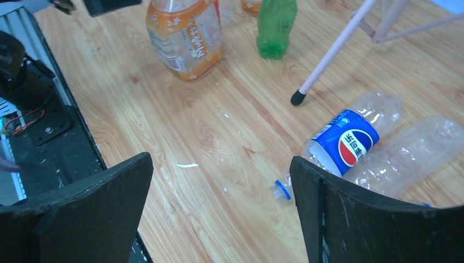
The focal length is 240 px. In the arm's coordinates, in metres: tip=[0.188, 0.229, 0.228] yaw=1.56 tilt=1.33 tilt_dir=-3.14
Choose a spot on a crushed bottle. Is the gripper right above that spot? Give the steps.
Crushed bottle: at (416, 150)
Where the gripper would land: (235, 207)
Gap right in the picture ≈ 0.239 m
Gap up in the picture ≈ 0.061 m
Picture right, in the arm's axes = (cos(yaw), sin(yaw)) = (cos(1.56), sin(1.56)) = (0.011, 1.000)
Picture up, in the arm's axes = (-sin(yaw), cos(yaw)) = (-1.000, 0.011)
Move = gap right × picture right + gap up × picture up = 0.239 × (0.011, 1.000) + 0.061 × (-1.000, 0.011) = (-0.058, 0.240) m
Target = tip + move = (0.188, 0.229) + (-0.058, 0.240) = (0.130, 0.469) m
Length of the move = √((-0.058)² + 0.240²) = 0.247 m
Lined up (within 0.02 m)? 0.247 ≥ 0.02, so no
